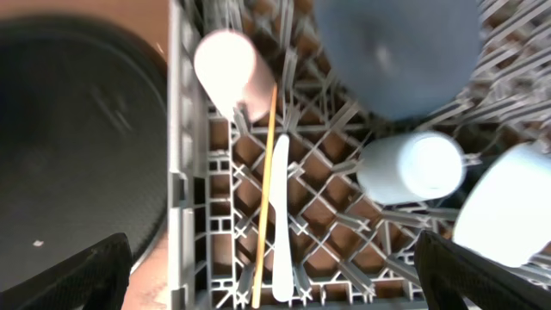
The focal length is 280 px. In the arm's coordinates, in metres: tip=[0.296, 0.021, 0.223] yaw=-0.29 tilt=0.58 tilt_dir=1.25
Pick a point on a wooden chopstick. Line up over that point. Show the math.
Wooden chopstick: pixel (263, 220)
Spot straight below the gripper: (270, 215)
Gap right in the image: about -0.007 m
Gap up in the image: about -0.004 m
Image right, in the arm's axes = (cos(yaw), sin(yaw)) = (cos(-0.29), sin(-0.29)) = (0.958, -0.286)
Image up, in the arm's axes = (-sin(yaw), cos(yaw)) = (0.286, 0.958)
Move = gap right * image right + gap up * image up = -0.007 * (0.958, -0.286) + (-0.004) * (0.286, 0.958) = (-0.008, -0.002) m
New position = tip + move = (0.296, 0.021) + (-0.008, -0.002) = (0.288, 0.019) m
Distance to move = sqrt((-0.008)^2 + (-0.002)^2) = 0.008 m
Already lined up (within 0.02 m)? 0.008 < 0.02, so yes
